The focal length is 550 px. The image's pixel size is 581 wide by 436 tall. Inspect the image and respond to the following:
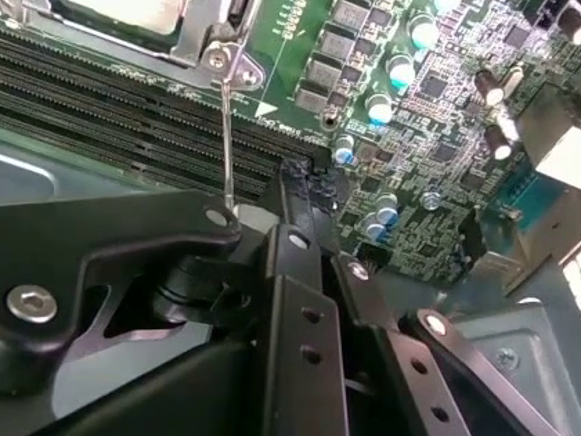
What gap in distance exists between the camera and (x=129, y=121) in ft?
0.659

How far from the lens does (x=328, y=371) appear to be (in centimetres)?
8.0

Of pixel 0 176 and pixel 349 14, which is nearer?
pixel 349 14

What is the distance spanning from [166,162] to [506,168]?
12.7cm

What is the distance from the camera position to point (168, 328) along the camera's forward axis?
0.345ft

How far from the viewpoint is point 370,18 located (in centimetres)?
17.4

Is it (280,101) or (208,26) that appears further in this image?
(280,101)

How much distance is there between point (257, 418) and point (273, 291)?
0.030 metres

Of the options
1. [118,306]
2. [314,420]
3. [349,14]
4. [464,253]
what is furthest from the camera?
[464,253]

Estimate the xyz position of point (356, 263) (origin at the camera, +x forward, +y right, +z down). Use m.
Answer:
(0.130, 0.015, 0.011)

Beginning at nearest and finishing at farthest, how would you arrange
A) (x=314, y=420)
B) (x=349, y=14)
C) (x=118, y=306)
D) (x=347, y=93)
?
(x=314, y=420), (x=118, y=306), (x=349, y=14), (x=347, y=93)

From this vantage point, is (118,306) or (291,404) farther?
(118,306)

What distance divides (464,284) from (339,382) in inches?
6.77

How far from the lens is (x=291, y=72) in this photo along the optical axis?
18.8 cm

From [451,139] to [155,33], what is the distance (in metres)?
0.108

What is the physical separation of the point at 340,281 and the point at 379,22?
9.5cm

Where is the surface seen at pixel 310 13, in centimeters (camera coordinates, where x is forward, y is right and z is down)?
(17.5, 0.6, -6.4)

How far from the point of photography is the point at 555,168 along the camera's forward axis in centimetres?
17.2

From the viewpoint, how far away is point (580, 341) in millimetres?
170

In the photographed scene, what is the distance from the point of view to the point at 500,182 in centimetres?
21.1

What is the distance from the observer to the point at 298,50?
18.3 centimetres

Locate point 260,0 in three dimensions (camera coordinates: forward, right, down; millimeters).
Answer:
(170, -9, -67)
